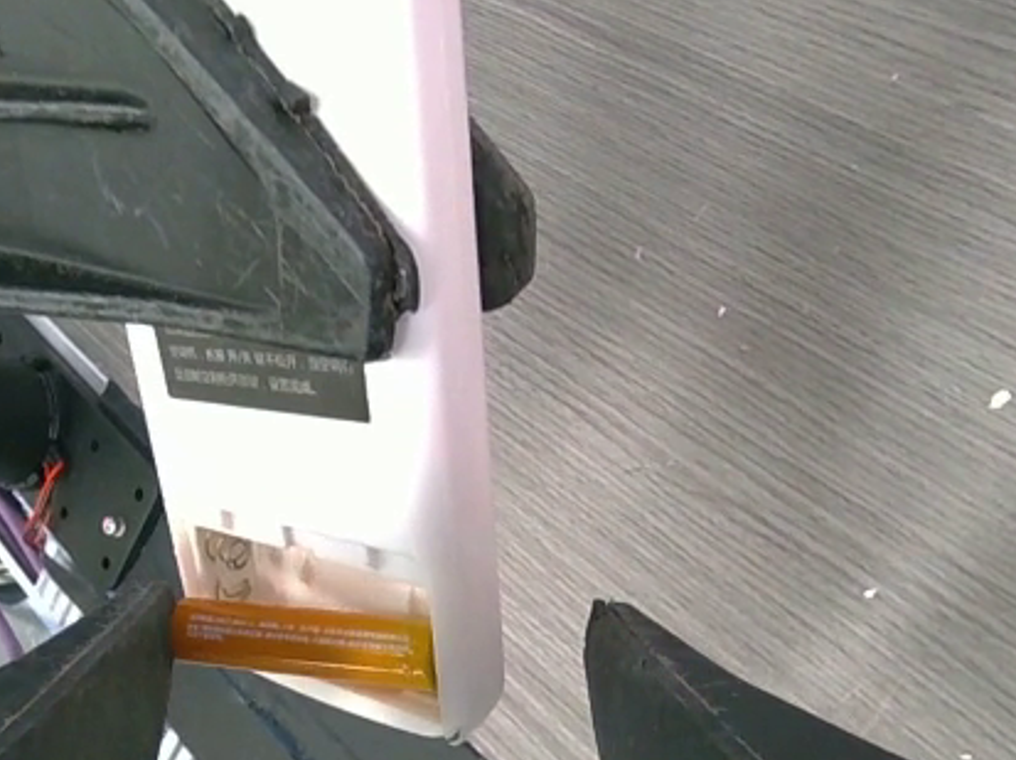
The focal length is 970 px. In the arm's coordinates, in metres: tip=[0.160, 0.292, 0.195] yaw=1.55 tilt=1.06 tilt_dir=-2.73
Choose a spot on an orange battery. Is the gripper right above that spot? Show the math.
Orange battery: pixel (308, 643)
Going straight down, the gripper lands at: (379, 612)
Offset right in the picture ~ 0.000 m
Offset up in the picture ~ -0.004 m
Picture right, in the arm's axes = (cos(yaw), sin(yaw)) = (cos(1.55), sin(1.55)) = (0.021, 1.000)
Picture up, in the arm's axes = (-sin(yaw), cos(yaw)) = (-1.000, 0.021)
Move = offset right * picture right + offset up * picture up = 0.000 * (0.021, 1.000) + (-0.004) * (-1.000, 0.021) = (0.004, 0.000) m
New position = tip + move = (0.160, 0.292) + (0.004, 0.000) = (0.164, 0.292) m
Distance to move = sqrt(0.004**2 + 0.000**2) = 0.004 m
Lined up (within 0.02 m)? 0.004 < 0.02, so yes
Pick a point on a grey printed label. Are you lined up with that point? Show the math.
Grey printed label: pixel (264, 372)
Going straight down, the gripper lands at: (379, 612)
Offset right in the picture ~ 0.004 m
Offset up in the picture ~ 0.032 m
Picture right, in the arm's axes = (cos(yaw), sin(yaw)) = (cos(1.55), sin(1.55)) = (0.021, 1.000)
Picture up, in the arm's axes = (-sin(yaw), cos(yaw)) = (-1.000, 0.021)
Move = offset right * picture right + offset up * picture up = 0.004 * (0.021, 1.000) + 0.032 * (-1.000, 0.021) = (-0.032, 0.005) m
New position = tip + move = (0.160, 0.292) + (-0.032, 0.005) = (0.128, 0.297) m
Distance to move = sqrt((-0.032)**2 + 0.005**2) = 0.032 m
Lined up (within 0.02 m)? 0.032 >= 0.02, so no
